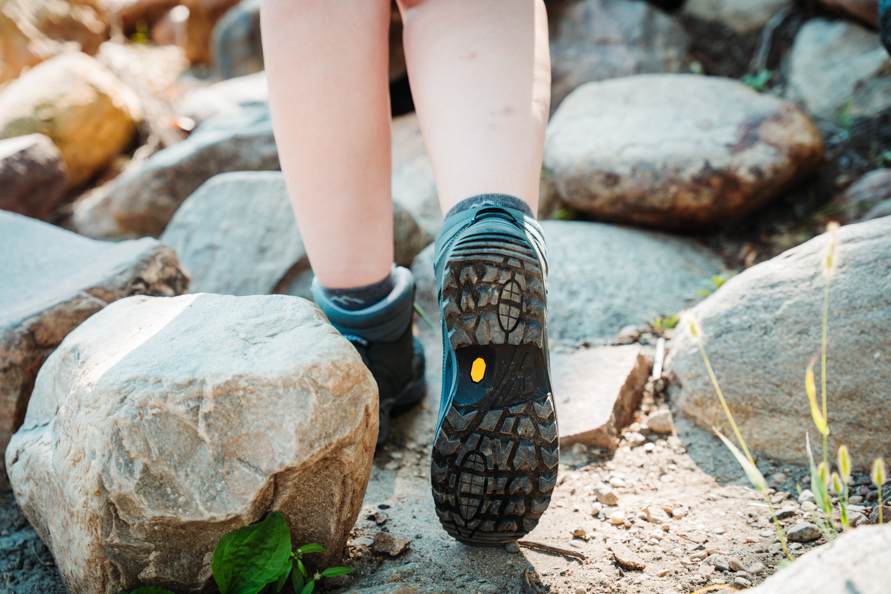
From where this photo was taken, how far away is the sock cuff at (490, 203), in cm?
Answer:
Measured from the camera, the sock cuff at (490, 203) is 67.6 cm away.
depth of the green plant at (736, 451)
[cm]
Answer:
The green plant at (736, 451) is at a depth of 53.4 cm.
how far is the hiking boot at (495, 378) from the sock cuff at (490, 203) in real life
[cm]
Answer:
The segment joining the sock cuff at (490, 203) and the hiking boot at (495, 378) has a length of 15.1 cm.
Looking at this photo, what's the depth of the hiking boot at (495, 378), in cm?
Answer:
The hiking boot at (495, 378) lies at roughly 65.8 cm from the camera.
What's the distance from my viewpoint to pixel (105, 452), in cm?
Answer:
The camera is separated from pixel (105, 452) by 59.7 cm.
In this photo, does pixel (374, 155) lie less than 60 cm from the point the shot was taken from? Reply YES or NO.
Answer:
NO
